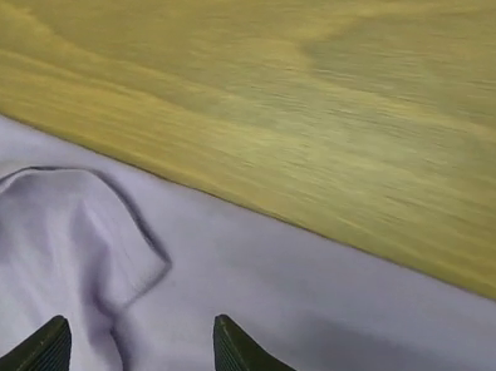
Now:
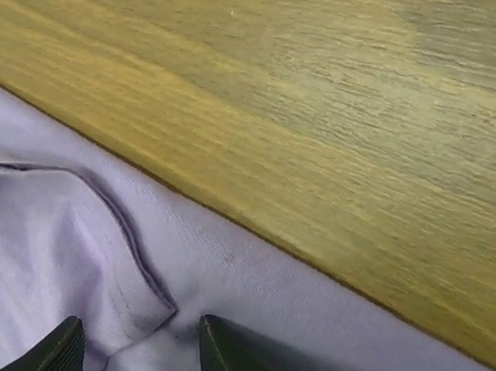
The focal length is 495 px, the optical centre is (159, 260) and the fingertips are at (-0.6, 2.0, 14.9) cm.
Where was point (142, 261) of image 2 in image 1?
[144, 230]
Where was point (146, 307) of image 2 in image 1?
[148, 264]
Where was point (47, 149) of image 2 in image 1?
[59, 159]
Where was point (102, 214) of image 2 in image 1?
[110, 201]
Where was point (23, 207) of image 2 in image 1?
[42, 206]
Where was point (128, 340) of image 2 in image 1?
[135, 293]
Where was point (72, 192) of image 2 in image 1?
[85, 187]
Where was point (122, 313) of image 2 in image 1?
[129, 273]
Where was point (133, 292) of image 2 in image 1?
[137, 254]
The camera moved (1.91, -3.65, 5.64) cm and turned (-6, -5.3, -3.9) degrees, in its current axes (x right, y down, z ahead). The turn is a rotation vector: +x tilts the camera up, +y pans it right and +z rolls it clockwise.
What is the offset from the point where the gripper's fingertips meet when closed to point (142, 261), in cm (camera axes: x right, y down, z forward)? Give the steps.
Match in image 1: (144, 230)
Lens distortion: small
Without the rotation = (144, 230) rotated by (6, 5.3, 3.9) degrees = (194, 178)
Disparity in y = 178 - 261 = -83 px
Pixels from centre = 178 - 260 = -82 px
Depth = (focal length × move down - pixels from centre × move ahead) / disparity = (495 × (-3.65) - (-82) × 5.64) / (-83) = (-1806.75 - (-462.48)) / (-83) = -1344.27 / (-83) = 16.2 cm
Right of the camera = (x - centre x) × depth / focal length = (142 - 159) × 16.2 / 495 = -0.6 cm
Down from the camera = (y - centre y) × depth / focal length = (261 - 260) × 16.2 / 495 = 0.0 cm
Offset = (right, down, depth) - fingertips = (-0.6, 0.0, 16.2) - (-0.6, 2.0, 14.9) = (0.0, -2.0, 1.3) cm
Would the fingertips close on that exact spot? no
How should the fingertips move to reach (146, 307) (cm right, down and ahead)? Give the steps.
Match in image 1: (148, 264)
Lens distortion: small
Without the rotation = (148, 264) rotated by (6, 5.3, 3.9) degrees = (195, 213)
Disparity in y = 213 - 307 = -94 px
Pixels from centre = 213 - 260 = -47 px
Depth = (focal length × move down - pixels from centre × move ahead) / disparity = (495 × (-3.65) - (-47) × 5.64) / (-94) = (-1806.75 - (-265.08)) / (-94) = -1541.67 / (-94) = 16.4 cm
Right of the camera = (x - centre x) × depth / focal length = (146 - 159) × 16.4 / 495 = -0.4 cm
Down from the camera = (y - centre y) × depth / focal length = (307 - 260) × 16.4 / 495 = 1.6 cm
Offset = (right, down, depth) - fingertips = (-0.4, 1.6, 16.4) - (-0.6, 2.0, 14.9) = (0.2, -0.4, 1.5) cm
Would the fingertips close on that exact spot? maybe
